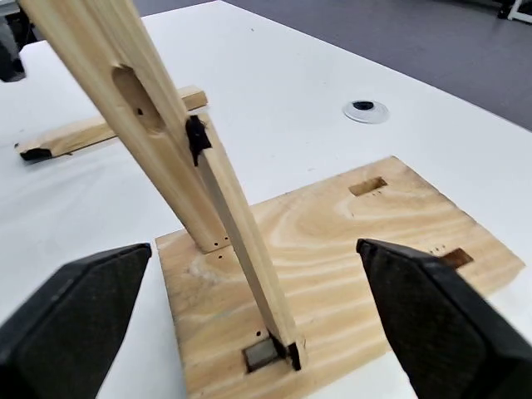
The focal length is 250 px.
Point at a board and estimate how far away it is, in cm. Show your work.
Location: (311, 226)
Endpoints: (306, 187), (367, 362)
Span in pixels = sqrt((367 - 306)^2 + (362 - 187)^2) = 185 px
Physical span ≈ 12.7 cm
Depth = focal length * physical span / span in pixels = 250 * 12.7 / 185 = 17.2 cm
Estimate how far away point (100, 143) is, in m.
0.321
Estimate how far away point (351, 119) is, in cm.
32.9
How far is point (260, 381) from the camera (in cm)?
12.3
